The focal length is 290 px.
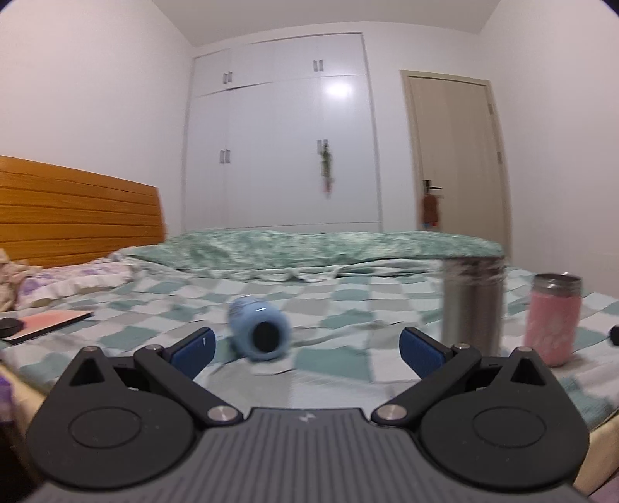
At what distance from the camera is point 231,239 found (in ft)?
4.459

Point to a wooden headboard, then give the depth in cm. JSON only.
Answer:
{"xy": [77, 213], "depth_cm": 116.6}

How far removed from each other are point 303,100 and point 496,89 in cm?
192.6

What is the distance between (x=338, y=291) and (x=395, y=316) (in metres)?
0.285

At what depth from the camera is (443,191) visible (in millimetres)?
2225

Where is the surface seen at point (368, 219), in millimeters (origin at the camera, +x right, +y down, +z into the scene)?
(475, -311, 2315)

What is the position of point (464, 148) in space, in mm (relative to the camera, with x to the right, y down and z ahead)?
(1368, -969, 2174)

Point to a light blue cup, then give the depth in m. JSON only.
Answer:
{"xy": [260, 332], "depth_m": 0.382}

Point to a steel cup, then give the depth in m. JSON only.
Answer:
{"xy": [473, 306], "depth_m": 0.214}

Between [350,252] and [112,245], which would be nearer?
[350,252]

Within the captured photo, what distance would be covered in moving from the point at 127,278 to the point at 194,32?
8.732 feet

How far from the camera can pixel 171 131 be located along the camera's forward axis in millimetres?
2236

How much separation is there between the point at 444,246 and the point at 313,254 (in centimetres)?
55.1

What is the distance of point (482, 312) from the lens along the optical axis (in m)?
0.212

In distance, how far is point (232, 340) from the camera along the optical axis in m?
0.431

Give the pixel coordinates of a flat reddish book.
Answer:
(50,321)

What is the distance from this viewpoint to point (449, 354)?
9.9 centimetres

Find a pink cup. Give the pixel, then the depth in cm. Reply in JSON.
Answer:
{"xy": [554, 318], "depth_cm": 25.1}

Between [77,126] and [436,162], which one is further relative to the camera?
[436,162]

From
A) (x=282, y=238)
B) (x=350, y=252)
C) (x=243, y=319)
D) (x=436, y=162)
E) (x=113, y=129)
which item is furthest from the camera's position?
(x=436, y=162)

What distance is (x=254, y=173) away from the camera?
2401mm

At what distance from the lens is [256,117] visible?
7.757 feet
